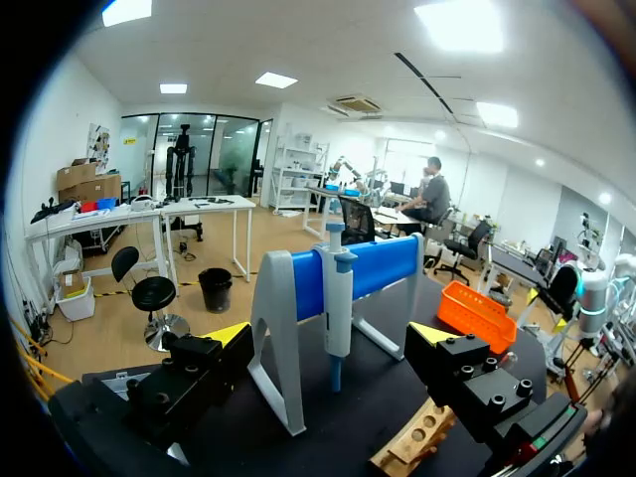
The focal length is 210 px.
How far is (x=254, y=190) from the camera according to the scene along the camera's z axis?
5382mm

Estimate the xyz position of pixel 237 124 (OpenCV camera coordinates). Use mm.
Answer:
(-2387, -3246, 4439)

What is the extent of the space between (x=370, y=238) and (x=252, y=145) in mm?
5055

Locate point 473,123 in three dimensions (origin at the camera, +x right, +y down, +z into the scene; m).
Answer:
(2.524, -2.183, 2.537)

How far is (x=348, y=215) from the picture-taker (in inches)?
58.67

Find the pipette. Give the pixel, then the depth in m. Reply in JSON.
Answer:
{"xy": [339, 294], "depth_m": 0.199}

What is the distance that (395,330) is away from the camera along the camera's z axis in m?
0.509

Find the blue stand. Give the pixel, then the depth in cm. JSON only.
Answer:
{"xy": [383, 266], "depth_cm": 28.9}

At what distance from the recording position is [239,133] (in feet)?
15.095

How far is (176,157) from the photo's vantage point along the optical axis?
2.074 metres

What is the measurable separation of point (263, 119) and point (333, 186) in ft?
9.980

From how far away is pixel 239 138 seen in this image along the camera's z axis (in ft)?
15.276

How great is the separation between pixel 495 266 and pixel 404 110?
11.018 ft

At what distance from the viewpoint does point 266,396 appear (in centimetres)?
27.5

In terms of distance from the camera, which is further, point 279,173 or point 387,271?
point 279,173

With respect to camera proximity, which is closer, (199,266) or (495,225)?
(199,266)

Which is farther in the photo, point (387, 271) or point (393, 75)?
point (393, 75)

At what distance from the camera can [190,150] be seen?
2.156 metres

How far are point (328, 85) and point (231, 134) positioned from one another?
303.5 cm
